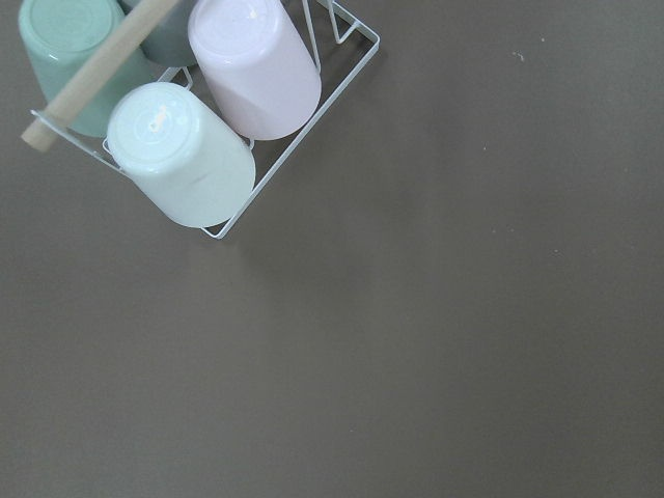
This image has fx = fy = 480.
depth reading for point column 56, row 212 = 42.4 centimetres.
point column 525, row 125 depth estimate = 42.6 centimetres.
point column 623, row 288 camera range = 41.1 centimetres.
